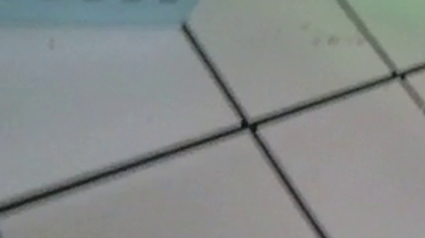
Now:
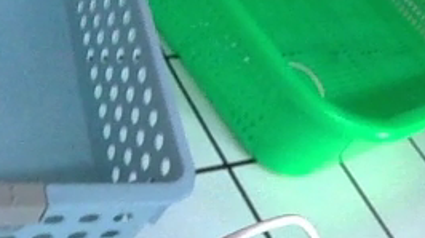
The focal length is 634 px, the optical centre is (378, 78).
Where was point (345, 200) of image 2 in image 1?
out of view
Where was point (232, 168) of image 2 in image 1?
out of view
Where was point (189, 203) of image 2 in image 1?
out of view
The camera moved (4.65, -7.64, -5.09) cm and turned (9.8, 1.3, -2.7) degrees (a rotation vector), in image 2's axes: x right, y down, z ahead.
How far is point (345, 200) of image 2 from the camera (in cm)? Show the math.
Same point in image 1: out of view, so can't triangulate
Depth ≈ 46.3 cm
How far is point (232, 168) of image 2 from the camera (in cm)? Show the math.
Same point in image 1: out of view, so can't triangulate
Depth ≈ 41.9 cm
